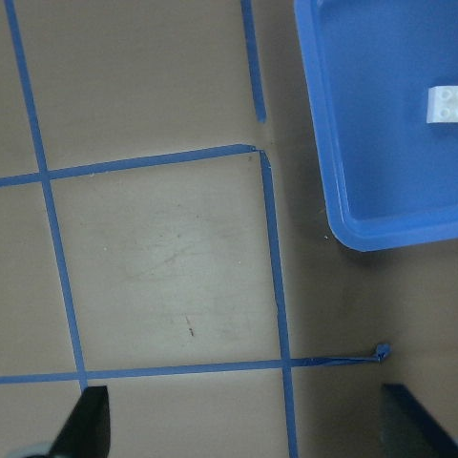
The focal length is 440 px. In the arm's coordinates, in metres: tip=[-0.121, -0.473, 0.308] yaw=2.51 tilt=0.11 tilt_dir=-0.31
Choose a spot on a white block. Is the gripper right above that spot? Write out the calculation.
White block: pixel (448, 100)
Spot straight below the gripper: (257, 239)
Offset right in the image ≈ 0.177 m
Offset up in the image ≈ 0.133 m
Image right, in the arm's axes = (cos(yaw), sin(yaw)) = (cos(2.51), sin(2.51)) = (-0.807, 0.590)
Image up, in the arm's axes = (-sin(yaw), cos(yaw)) = (-0.590, -0.807)
Move = offset right × image right + offset up × image up = 0.177 × (-0.807, 0.590) + 0.133 × (-0.590, -0.807) = (-0.221, -0.003) m
Target = tip + move = (-0.121, -0.473) + (-0.221, -0.003) = (-0.342, -0.476) m
Distance to move = √((-0.221)² + (-0.003)²) = 0.221 m
Lined up (within 0.02 m)? 0.221 ≥ 0.02, so no
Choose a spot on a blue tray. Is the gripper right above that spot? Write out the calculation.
Blue tray: pixel (407, 181)
Spot straight below the gripper: (257, 239)
Offset right in the image ≈ 0.150 m
Offset up in the image ≈ 0.058 m
Image right, in the arm's axes = (cos(yaw), sin(yaw)) = (cos(2.51), sin(2.51)) = (-0.807, 0.590)
Image up, in the arm's axes = (-sin(yaw), cos(yaw)) = (-0.590, -0.807)
Move = offset right × image right + offset up × image up = 0.150 × (-0.807, 0.590) + 0.058 × (-0.590, -0.807) = (-0.155, 0.042) m
Target = tip + move = (-0.121, -0.473) + (-0.155, 0.042) = (-0.276, -0.431) m
Distance to move = √((-0.155)² + 0.042²) = 0.161 m
Lined up (within 0.02 m)? 0.161 ≥ 0.02, so no
